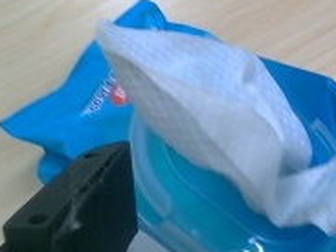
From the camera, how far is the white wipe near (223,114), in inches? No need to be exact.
roughly 5in
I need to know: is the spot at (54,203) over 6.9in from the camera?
no
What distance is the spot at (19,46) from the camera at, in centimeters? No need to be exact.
roughly 28cm
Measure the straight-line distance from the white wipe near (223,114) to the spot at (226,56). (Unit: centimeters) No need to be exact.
roughly 4cm
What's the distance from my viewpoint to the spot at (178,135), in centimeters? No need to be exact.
roughly 13cm
